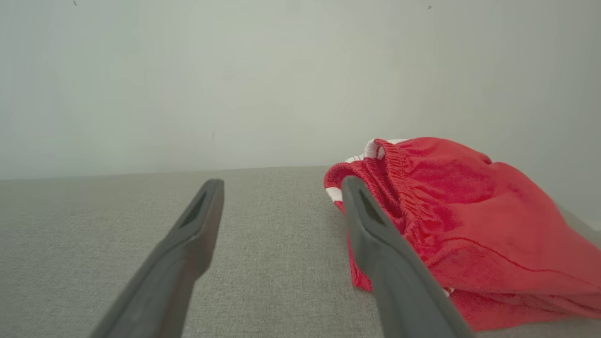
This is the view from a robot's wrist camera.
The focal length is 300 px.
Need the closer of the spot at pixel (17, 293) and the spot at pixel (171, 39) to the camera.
the spot at pixel (17, 293)
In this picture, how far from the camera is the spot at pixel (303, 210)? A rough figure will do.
33 centimetres
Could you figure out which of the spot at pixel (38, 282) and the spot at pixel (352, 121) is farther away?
the spot at pixel (352, 121)
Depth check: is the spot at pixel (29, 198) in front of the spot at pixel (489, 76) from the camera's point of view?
yep
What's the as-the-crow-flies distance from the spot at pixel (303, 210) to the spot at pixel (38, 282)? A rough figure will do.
25 centimetres
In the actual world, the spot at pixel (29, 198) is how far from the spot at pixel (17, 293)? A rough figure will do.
21 centimetres
